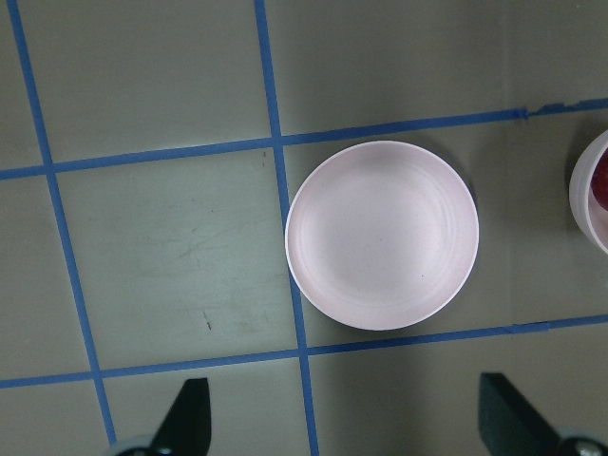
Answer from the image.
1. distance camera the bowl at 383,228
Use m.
roughly 0.474 m
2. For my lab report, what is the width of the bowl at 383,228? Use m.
roughly 0.199 m
